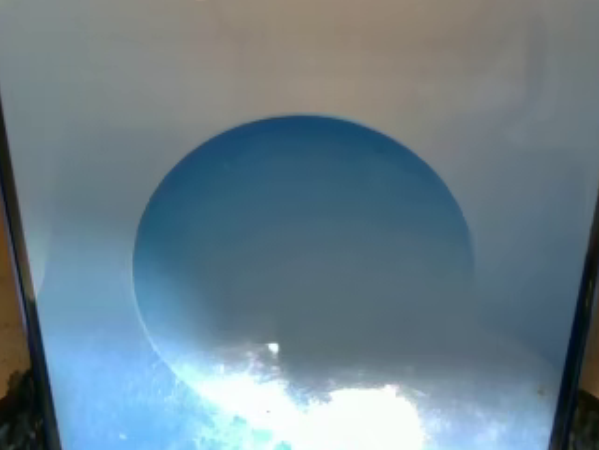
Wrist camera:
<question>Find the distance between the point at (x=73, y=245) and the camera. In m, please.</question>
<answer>About 0.072 m.</answer>
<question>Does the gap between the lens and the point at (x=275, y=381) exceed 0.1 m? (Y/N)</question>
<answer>N</answer>
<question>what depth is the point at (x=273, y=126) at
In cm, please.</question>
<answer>It's roughly 6.7 cm from the lens.</answer>
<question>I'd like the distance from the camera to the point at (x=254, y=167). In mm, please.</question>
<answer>69 mm, roughly.</answer>
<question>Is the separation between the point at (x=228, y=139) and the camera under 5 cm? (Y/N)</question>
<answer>N</answer>
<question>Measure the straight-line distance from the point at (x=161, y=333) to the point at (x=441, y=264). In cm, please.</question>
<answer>My estimate is 3.6 cm.</answer>
